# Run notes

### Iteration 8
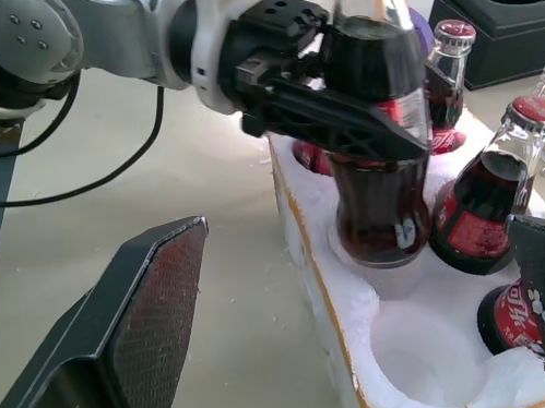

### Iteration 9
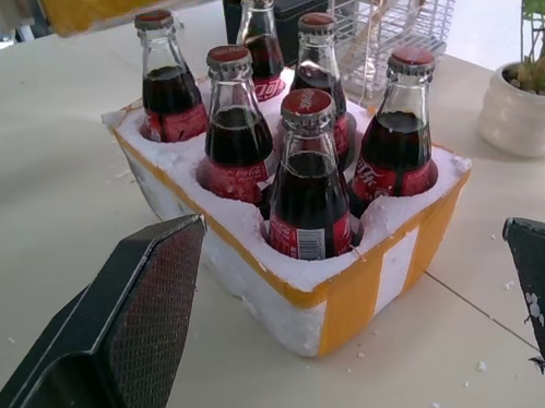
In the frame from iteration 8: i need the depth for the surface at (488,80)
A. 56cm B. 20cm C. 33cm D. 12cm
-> A
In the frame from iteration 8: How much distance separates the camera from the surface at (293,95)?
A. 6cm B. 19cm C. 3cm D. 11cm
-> B
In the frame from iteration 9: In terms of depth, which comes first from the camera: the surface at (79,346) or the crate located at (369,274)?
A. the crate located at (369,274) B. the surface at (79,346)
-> B
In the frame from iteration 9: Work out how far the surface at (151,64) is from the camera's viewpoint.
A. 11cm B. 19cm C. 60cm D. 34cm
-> D
